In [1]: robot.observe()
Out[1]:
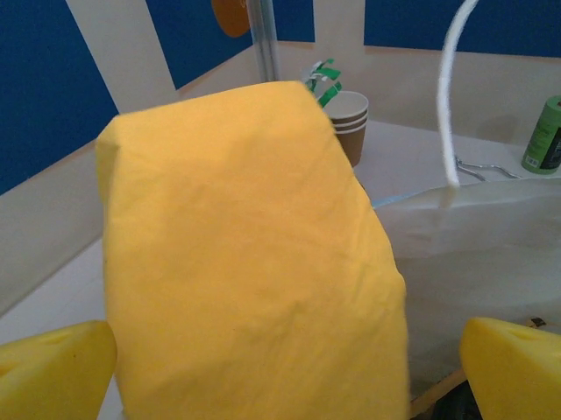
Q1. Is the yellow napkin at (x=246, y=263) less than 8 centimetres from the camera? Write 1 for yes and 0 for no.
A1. 0

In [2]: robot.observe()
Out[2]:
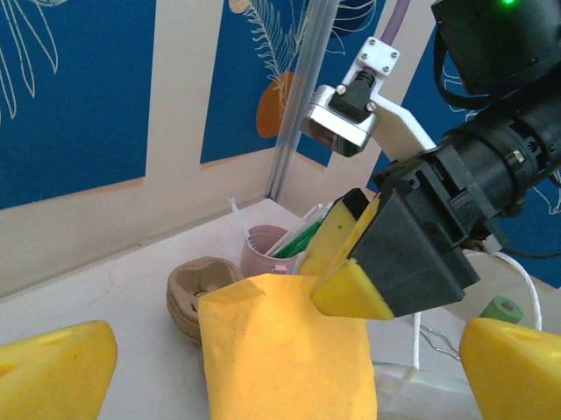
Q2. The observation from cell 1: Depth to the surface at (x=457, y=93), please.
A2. 65.8 centimetres

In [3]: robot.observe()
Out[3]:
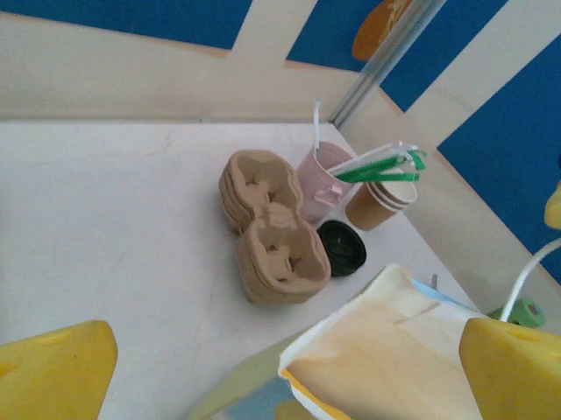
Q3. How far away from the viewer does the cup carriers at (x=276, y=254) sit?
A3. 46.2 centimetres

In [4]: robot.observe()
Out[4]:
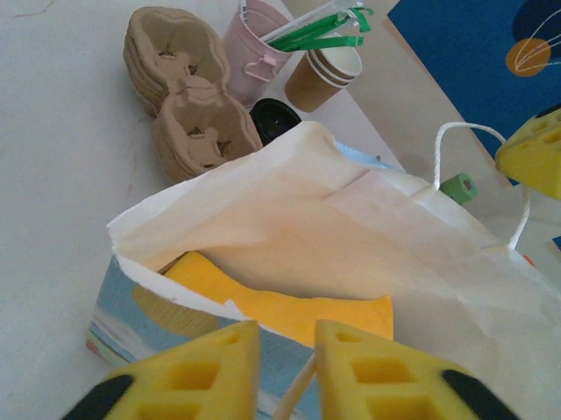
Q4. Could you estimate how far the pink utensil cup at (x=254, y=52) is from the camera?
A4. 43.7 centimetres

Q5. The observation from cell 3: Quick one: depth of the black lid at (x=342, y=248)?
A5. 56.2 centimetres

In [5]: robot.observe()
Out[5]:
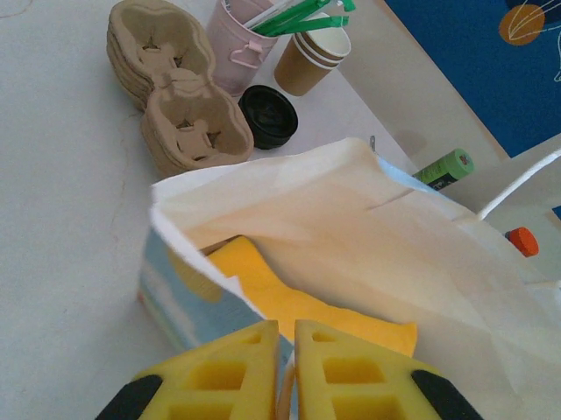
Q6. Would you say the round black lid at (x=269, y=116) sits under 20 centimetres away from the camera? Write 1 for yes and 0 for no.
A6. 0

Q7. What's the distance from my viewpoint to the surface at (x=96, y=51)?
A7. 43.2 centimetres

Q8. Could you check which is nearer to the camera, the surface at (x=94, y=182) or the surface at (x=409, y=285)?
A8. the surface at (x=409, y=285)

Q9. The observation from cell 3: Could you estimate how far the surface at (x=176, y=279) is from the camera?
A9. 41.7 centimetres

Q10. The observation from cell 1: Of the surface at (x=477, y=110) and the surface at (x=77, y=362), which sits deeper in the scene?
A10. the surface at (x=477, y=110)

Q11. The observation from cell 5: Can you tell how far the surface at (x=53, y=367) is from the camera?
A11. 28.4 centimetres

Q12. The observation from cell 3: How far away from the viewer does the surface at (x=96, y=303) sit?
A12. 35.7 centimetres

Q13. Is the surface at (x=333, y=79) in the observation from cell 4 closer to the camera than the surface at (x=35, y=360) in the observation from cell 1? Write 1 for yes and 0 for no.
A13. 0

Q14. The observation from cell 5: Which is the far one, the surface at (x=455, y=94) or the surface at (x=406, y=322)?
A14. the surface at (x=455, y=94)

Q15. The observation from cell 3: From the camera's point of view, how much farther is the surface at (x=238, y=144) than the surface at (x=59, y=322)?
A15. 30.8 centimetres

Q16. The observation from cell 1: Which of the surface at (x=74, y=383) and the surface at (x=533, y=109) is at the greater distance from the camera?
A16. the surface at (x=533, y=109)

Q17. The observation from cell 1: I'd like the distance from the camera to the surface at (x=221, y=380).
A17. 10.1 centimetres

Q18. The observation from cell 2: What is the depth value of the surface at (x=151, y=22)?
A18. 48.2 centimetres

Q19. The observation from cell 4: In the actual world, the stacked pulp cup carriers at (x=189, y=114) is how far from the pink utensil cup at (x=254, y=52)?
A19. 13.1 centimetres

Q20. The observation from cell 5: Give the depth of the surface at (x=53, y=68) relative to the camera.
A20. 39.4 centimetres

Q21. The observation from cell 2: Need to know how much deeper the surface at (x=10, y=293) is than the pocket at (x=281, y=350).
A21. 32.6 centimetres

